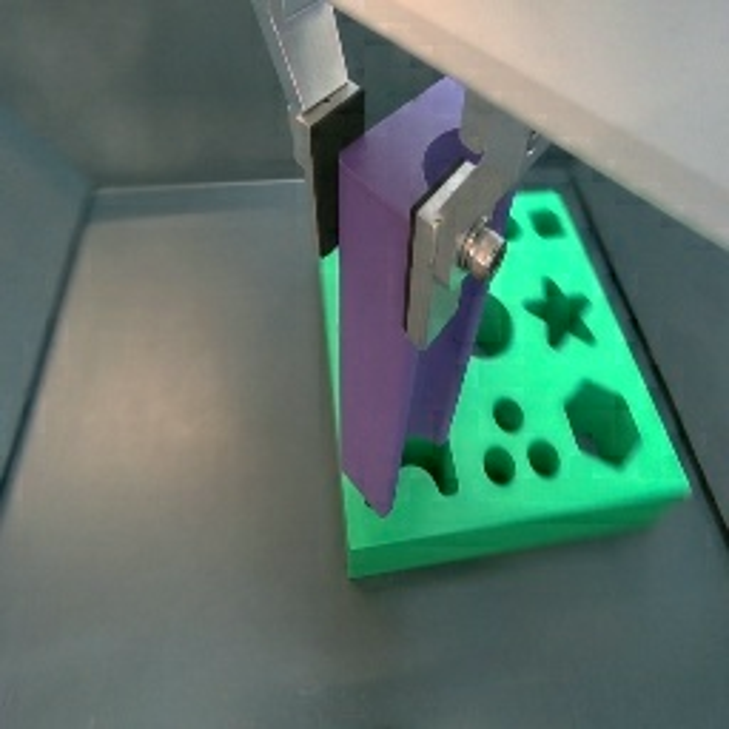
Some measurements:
depth check: the point at column 69, row 579 beyond the point at column 52, row 55? (Y/N) Answer: N
depth check: the point at column 397, row 334 beyond the point at column 300, row 539? (Y/N) Answer: N
depth check: the point at column 152, row 123 beyond the point at column 212, row 431? (Y/N) Answer: Y
From the camera, how far is the point at column 545, row 644? Answer: 292 millimeters
how far is the point at column 212, row 431 from the point at column 545, row 644 in real life Answer: 267 millimeters
how far the point at column 397, row 334 from the point at column 52, row 55 Answer: 437 millimeters
how far is it the point at column 152, row 123 to the point at column 69, row 579 Answer: 327 millimeters
